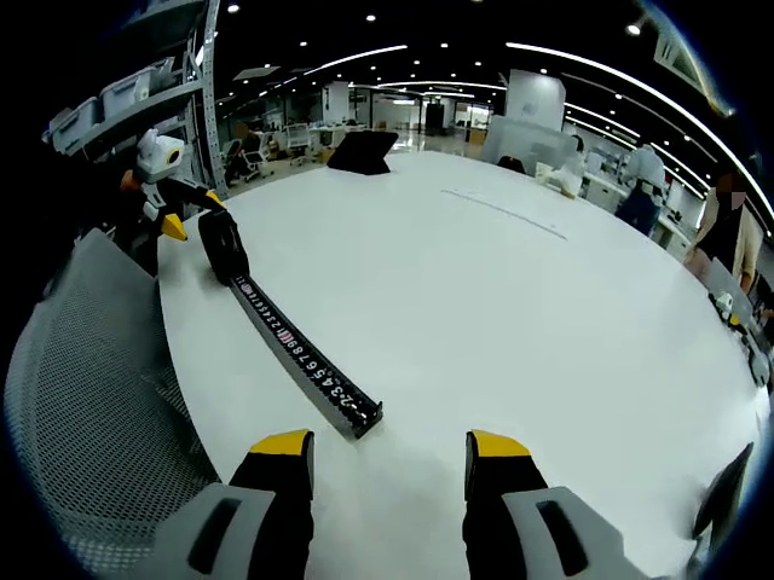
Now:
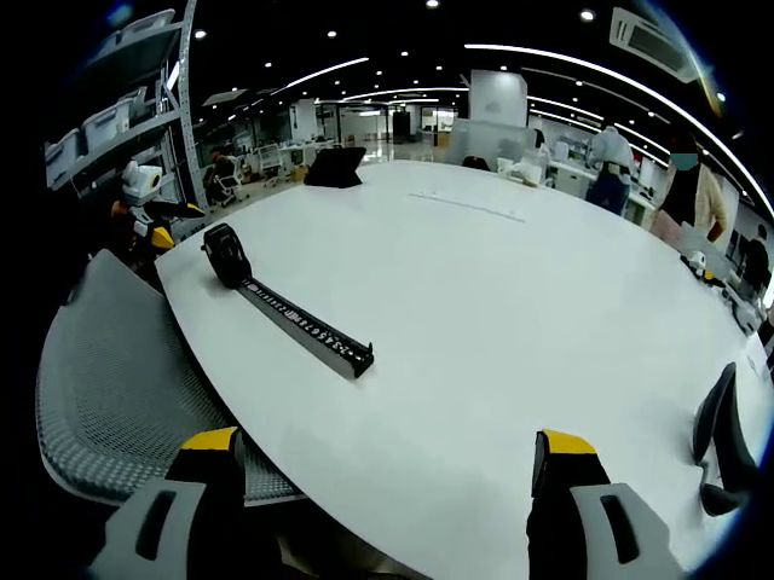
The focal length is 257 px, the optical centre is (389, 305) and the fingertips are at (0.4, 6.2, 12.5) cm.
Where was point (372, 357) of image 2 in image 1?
[379, 416]
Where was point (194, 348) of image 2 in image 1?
[173, 355]
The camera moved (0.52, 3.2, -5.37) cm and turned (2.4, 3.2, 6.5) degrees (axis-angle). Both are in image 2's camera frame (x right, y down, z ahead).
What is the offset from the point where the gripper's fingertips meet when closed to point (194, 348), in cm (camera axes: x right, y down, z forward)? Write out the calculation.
Match in image 1: (173, 355)
Lens distortion: too large to triangulate
Depth by eye ≈ 22.7 cm
Right of the camera ≈ -22.1 cm
Down from the camera ≈ 4.9 cm
Offset = (right, down, depth) − fingertips = (-22.1, 4.9, 22.7) − (0.4, 6.2, 12.5) = (-22.5, -1.3, 10.2) cm
If I closed now, would that point be between the fingertips? no
